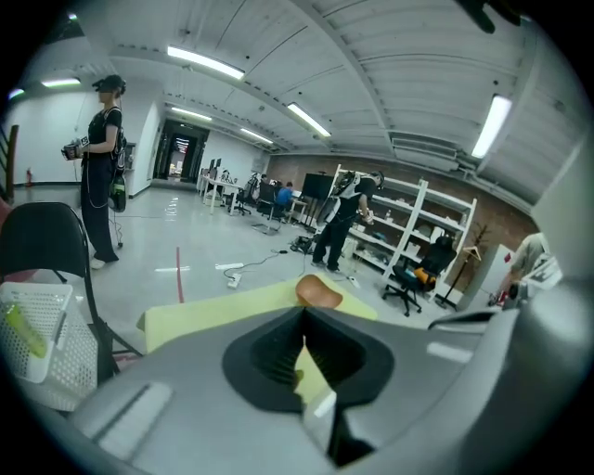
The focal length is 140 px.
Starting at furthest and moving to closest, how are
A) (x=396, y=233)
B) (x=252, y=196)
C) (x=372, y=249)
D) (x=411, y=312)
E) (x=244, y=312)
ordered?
(x=252, y=196) → (x=372, y=249) → (x=396, y=233) → (x=411, y=312) → (x=244, y=312)

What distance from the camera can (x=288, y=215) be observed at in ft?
14.19

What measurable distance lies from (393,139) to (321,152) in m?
2.51

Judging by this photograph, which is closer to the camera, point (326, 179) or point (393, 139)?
point (393, 139)

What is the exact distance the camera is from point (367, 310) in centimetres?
72.7

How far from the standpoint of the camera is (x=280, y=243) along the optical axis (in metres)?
2.49

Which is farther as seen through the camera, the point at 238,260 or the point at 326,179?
the point at 326,179

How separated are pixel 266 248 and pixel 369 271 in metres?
1.95

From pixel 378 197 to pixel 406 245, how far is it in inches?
45.04

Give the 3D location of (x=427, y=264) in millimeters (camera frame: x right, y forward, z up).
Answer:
(1792, 1578, -393)

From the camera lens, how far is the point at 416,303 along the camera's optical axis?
152.5 centimetres

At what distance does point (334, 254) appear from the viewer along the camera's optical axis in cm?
190.7

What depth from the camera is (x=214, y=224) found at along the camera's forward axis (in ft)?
7.66

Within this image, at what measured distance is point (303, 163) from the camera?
188.95 inches

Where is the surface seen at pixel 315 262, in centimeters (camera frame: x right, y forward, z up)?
(20.5, 210.2, -37.8)

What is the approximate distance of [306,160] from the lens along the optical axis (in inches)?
185.84

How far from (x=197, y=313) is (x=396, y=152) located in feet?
12.40

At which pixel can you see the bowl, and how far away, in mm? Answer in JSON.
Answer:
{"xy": [319, 291], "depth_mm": 718}
